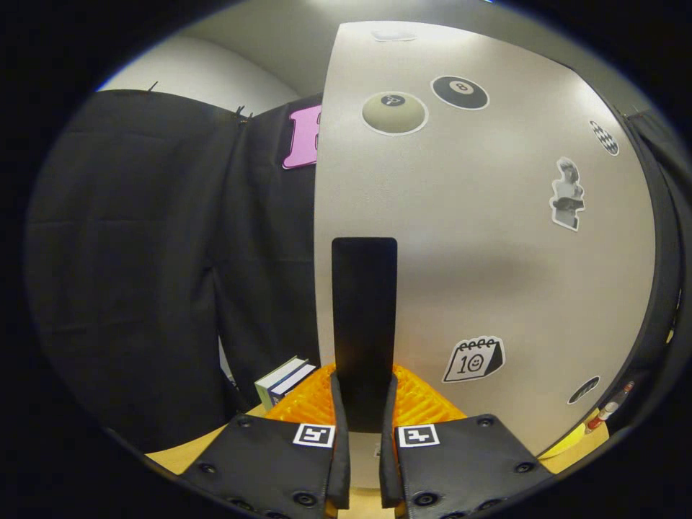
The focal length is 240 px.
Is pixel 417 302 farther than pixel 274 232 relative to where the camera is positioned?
No

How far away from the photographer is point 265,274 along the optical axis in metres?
0.776

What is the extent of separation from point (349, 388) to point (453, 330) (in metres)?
0.076

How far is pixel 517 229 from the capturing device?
119 millimetres

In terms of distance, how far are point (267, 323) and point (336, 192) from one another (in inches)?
29.49

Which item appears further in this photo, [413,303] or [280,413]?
[413,303]

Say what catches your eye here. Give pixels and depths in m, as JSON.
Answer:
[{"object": "tall black handle", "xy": [364, 303], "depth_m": 0.111}, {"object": "shoe cabinet door", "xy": [478, 238], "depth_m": 0.125}]

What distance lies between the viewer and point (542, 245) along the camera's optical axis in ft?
0.375

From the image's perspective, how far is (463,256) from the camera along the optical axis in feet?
0.420

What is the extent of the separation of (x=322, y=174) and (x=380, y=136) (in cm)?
4.8

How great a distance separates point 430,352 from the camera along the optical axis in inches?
5.32

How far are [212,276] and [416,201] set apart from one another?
883 mm

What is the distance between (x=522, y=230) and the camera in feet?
0.386

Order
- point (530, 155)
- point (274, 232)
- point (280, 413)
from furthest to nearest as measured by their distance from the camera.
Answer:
point (274, 232), point (530, 155), point (280, 413)

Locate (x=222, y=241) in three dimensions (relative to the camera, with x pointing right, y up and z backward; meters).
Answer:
(-0.481, 0.085, -0.828)

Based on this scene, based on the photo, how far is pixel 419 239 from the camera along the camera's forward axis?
13.2 centimetres

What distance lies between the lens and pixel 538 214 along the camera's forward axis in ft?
0.371

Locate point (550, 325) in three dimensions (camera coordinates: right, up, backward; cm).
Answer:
(14.2, -5.2, -11.3)
